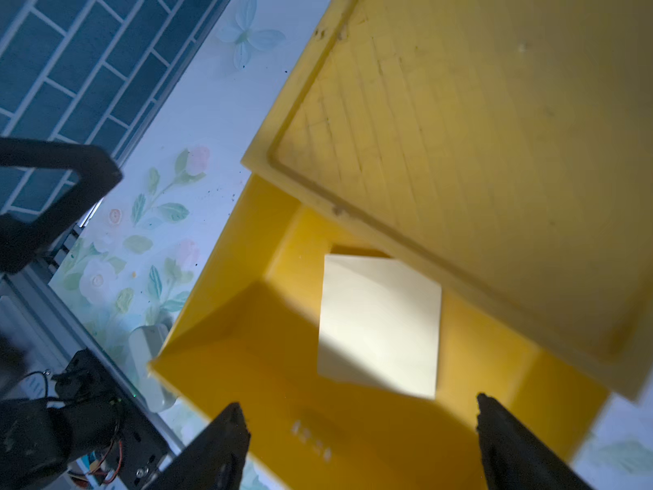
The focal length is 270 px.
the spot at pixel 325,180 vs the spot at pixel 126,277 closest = spot at pixel 325,180
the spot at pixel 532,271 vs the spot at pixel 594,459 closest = spot at pixel 532,271
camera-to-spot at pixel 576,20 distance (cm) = 10.6
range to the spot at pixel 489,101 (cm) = 11.2
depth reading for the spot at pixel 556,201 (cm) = 9.9
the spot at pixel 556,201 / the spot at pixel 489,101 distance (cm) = 4.7
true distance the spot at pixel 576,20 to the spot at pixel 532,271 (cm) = 10.0
